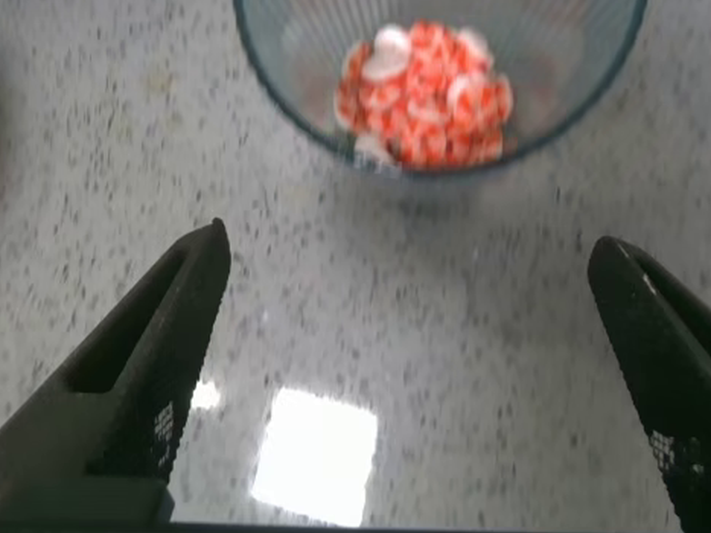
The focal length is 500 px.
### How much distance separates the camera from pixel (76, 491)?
Maybe 6.2cm.

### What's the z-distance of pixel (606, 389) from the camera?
It's roughly 19.8cm from the lens.

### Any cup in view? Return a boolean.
True

